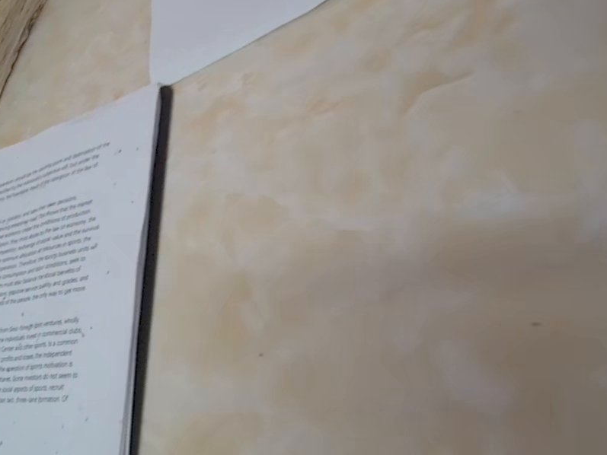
<question>Need depth of the surface at (300, 14) from the camera. A rough figure will do. Tell me briefly.</question>
<answer>Approximately 27 cm.</answer>
<question>Please compute the straight-line distance between the surface at (381, 306) and the surface at (480, 310). A rough figure will do. Tell me briefly.</question>
<answer>It comes to 3 cm.</answer>
<question>For the surface at (574, 21) and the surface at (480, 310), how much farther from the camera is the first? A rough figure will do. Tell me briefly.</question>
<answer>3 cm more distance.</answer>
